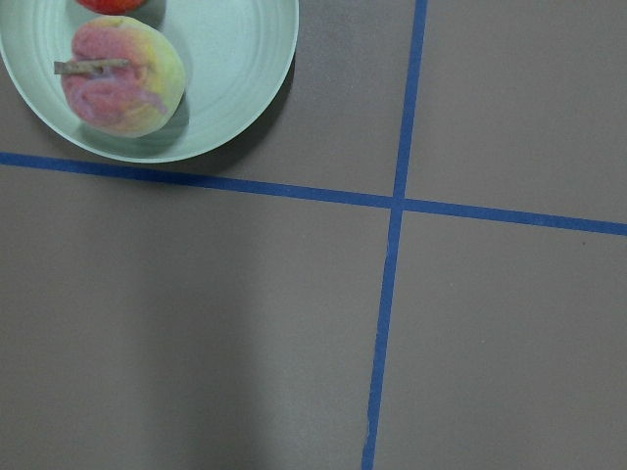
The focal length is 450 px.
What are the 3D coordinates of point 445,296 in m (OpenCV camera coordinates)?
(0.114, 0.054, 0.390)

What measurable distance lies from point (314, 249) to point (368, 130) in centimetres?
11.1

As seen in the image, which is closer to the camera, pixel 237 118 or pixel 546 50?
pixel 237 118

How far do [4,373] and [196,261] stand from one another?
183 millimetres

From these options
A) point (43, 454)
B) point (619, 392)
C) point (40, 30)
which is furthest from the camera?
point (619, 392)

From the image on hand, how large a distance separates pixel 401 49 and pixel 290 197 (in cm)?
15.7

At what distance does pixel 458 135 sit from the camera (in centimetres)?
38.8

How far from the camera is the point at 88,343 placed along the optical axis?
37.5 cm

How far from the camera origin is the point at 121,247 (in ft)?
1.229

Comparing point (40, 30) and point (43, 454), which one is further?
point (43, 454)

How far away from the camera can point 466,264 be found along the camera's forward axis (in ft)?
1.281

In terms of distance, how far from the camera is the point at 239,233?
380mm

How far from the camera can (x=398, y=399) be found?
1.280ft

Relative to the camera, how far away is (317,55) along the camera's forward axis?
380 millimetres

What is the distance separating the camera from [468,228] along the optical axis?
39.0 cm

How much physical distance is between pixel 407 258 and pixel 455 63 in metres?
0.172

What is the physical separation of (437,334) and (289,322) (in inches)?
5.04

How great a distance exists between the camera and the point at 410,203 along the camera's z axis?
387 millimetres

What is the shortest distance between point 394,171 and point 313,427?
0.230 metres

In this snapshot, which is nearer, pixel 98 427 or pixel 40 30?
pixel 40 30

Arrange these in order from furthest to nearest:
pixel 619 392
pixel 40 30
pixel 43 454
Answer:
1. pixel 619 392
2. pixel 43 454
3. pixel 40 30

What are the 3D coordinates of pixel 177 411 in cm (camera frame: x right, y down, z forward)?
(-11.4, 15.0, 38.0)

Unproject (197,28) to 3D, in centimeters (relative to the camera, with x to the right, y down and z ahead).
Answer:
(-9.4, -16.6, 36.5)
